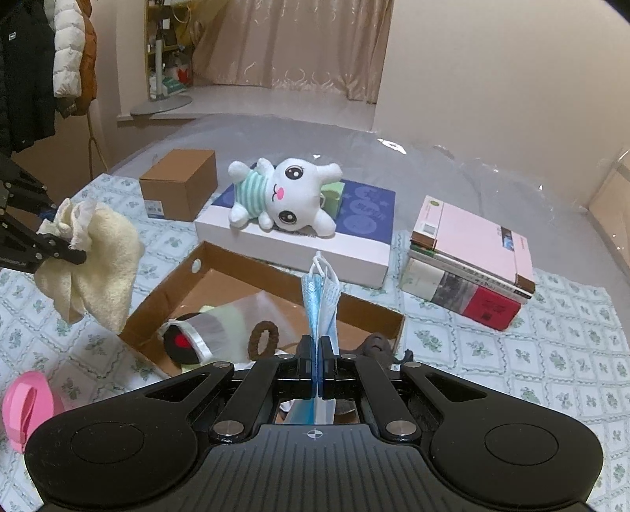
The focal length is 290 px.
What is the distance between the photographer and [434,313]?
1.561 ft

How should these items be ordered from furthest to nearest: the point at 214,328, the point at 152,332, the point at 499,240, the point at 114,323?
the point at 499,240 → the point at 152,332 → the point at 214,328 → the point at 114,323

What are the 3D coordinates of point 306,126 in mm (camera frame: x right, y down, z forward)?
(-30, -581, 1068)

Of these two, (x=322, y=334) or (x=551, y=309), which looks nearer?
(x=322, y=334)

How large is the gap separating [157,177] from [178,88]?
156.8 cm

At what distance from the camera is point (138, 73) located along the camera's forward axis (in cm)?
125.3

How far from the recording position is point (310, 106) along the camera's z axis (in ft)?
4.557

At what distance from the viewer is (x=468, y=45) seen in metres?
0.765

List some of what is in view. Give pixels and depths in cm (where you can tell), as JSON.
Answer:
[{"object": "blue face mask", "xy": [321, 299], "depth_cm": 14.2}, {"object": "cardboard tray", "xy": [221, 264], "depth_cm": 47.7}, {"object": "clear pouch", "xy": [213, 327]}]

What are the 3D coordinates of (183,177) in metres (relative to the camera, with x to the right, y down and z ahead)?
(-0.267, -0.197, 0.540)

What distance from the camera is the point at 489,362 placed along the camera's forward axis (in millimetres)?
403

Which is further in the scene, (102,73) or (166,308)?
(102,73)

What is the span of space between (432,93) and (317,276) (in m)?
1.176

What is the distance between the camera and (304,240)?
49.1 centimetres

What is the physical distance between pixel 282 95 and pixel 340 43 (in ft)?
1.740

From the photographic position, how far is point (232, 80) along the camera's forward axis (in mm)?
1742

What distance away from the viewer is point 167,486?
0.119 feet

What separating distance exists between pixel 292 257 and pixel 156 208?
0.337 meters
